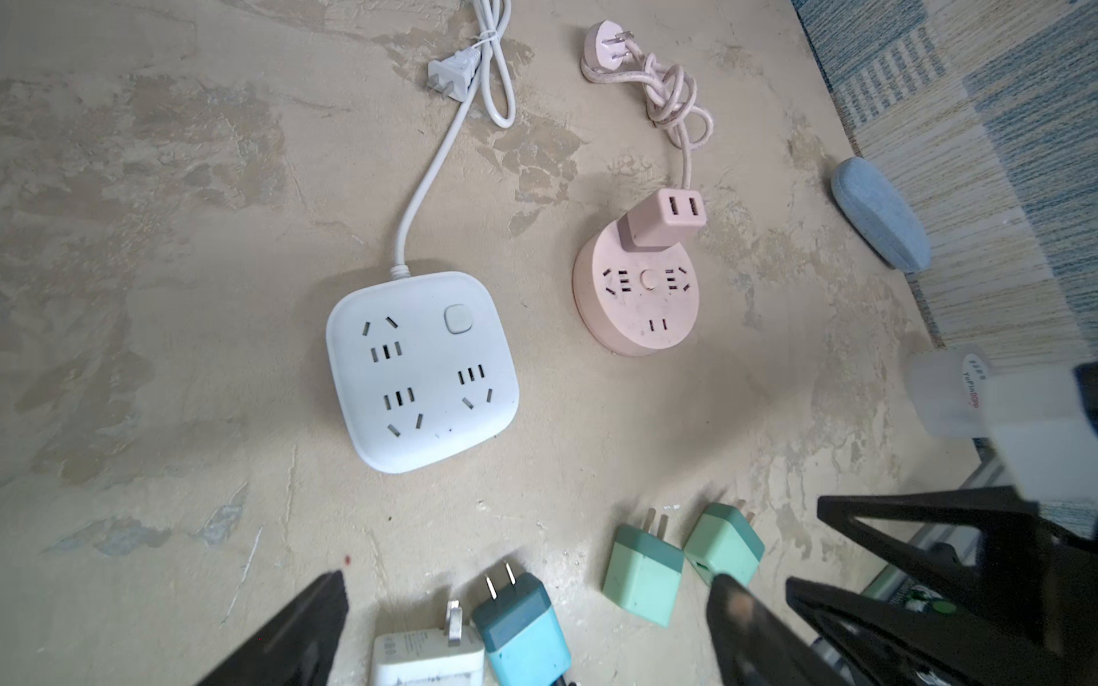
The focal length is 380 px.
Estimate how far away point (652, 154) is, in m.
0.370
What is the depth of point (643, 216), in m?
0.269
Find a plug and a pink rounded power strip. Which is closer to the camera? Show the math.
Plug: at (516, 622), depth ≈ 20.8 cm
Pink rounded power strip: at (635, 291), depth ≈ 28.8 cm
Compare the depths: 20.8 < 28.8
Closer: plug
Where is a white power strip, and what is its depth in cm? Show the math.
Location: (425, 377)
Edge pixels: (396, 281), (448, 456)
Span in the image = √((448 - 396)² + (456 - 281)²) = 183 px
Actual span ≈ 9.7 cm
Depth = focal length · actual span / span in the image = 380 · 9.7 / 183 = 20.1 cm
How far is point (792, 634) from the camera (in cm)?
7.0
